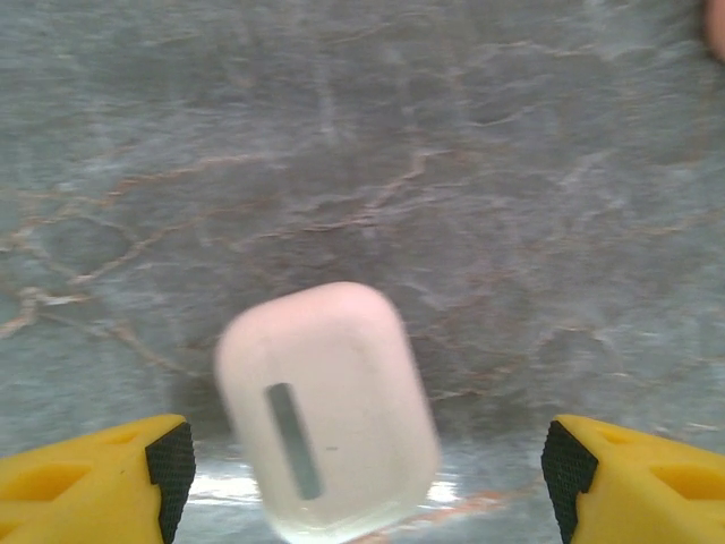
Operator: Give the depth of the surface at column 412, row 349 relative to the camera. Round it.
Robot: 0.12 metres
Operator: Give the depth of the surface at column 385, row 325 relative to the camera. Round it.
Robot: 0.10 metres
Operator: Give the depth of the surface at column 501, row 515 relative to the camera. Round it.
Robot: 0.12 metres
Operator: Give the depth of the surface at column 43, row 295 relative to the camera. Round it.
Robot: 0.11 metres
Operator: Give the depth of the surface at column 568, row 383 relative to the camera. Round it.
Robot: 0.12 metres
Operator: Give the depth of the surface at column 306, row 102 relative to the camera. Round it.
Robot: 0.12 metres
